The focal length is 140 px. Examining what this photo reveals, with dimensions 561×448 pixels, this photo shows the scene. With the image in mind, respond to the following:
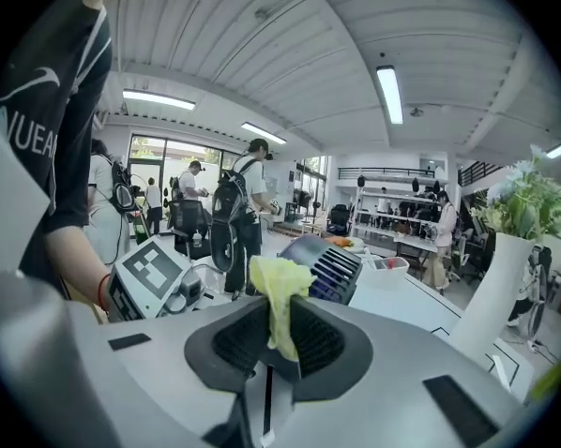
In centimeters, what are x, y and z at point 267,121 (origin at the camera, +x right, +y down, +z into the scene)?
(-27.4, -217.6, 260.6)

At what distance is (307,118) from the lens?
2.59 metres

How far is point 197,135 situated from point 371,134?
14.402 feet

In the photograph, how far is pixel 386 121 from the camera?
6.186 feet

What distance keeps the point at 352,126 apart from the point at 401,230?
239.1 cm

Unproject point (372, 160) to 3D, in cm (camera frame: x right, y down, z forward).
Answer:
(441.7, -305.4, 572.4)

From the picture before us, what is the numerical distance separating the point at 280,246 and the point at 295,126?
9.333ft

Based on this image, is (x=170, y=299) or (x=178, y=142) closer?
(x=170, y=299)

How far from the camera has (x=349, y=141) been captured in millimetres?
3213

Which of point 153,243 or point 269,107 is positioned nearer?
point 153,243

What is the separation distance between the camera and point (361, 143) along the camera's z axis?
3.15m

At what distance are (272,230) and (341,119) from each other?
3833 mm

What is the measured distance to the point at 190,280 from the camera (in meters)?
0.15

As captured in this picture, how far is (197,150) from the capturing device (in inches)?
134.61

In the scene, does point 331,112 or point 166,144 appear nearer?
point 331,112

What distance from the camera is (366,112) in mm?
1963

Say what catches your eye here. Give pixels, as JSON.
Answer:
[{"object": "cloth", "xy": [280, 286]}, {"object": "plant", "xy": [515, 208]}]

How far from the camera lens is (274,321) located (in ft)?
0.32
